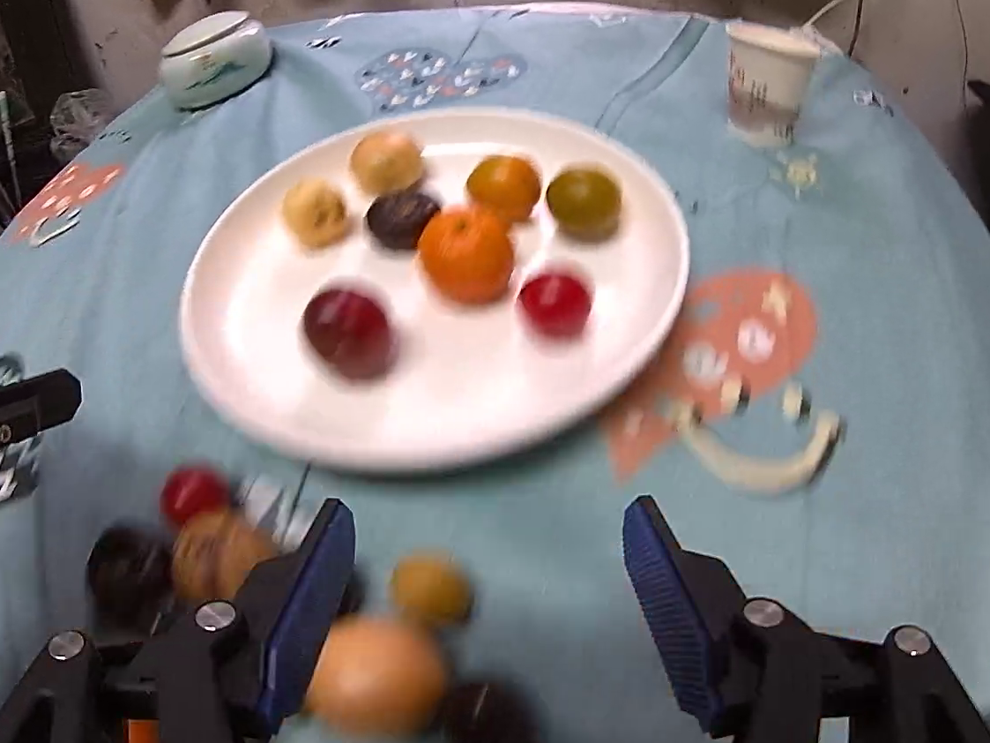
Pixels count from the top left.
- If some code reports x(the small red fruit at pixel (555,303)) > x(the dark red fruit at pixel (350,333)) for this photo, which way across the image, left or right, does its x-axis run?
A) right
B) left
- A) right
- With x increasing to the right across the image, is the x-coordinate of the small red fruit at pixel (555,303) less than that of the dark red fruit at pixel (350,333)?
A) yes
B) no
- B) no
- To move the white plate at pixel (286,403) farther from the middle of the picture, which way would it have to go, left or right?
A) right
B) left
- B) left
